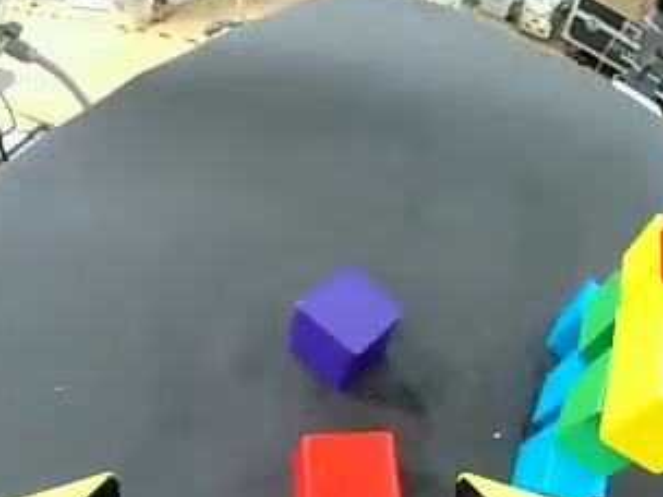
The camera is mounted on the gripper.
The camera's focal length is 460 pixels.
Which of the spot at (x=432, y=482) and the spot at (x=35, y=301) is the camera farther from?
The spot at (x=35, y=301) is the farther one.

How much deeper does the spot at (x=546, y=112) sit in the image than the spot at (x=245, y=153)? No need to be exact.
Roughly 123 millimeters farther from the camera.

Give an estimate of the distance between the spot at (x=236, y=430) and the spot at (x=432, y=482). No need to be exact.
77 millimeters

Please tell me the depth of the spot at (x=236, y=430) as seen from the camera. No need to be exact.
The camera is 158 millimeters from the spot at (x=236, y=430).

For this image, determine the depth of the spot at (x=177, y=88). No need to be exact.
Depth: 318 millimeters.

